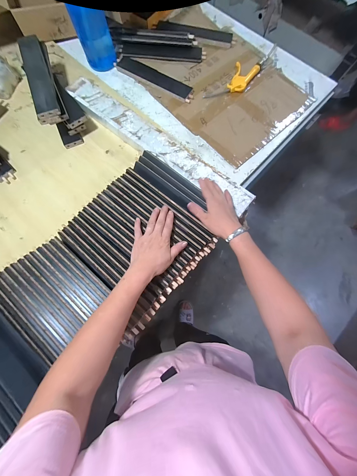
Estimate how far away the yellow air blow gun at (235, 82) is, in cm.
63.5
